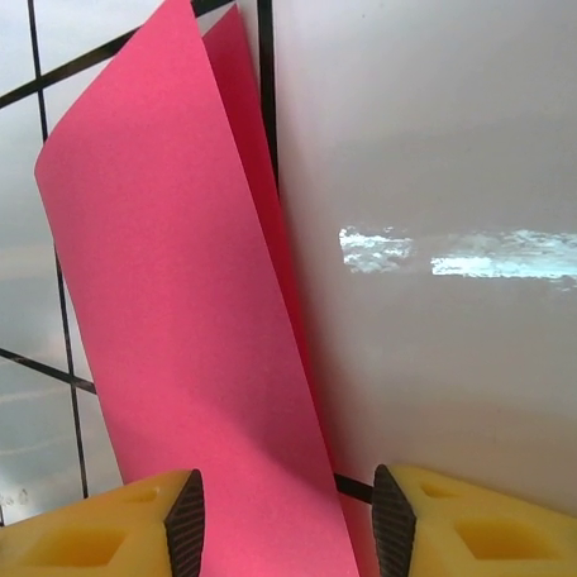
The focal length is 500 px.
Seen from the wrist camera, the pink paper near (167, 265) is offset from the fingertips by 1.2 inches to the left.
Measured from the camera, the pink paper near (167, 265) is 5.0 inches away.
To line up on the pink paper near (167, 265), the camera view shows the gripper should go up.
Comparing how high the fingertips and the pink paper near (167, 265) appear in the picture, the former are lower.
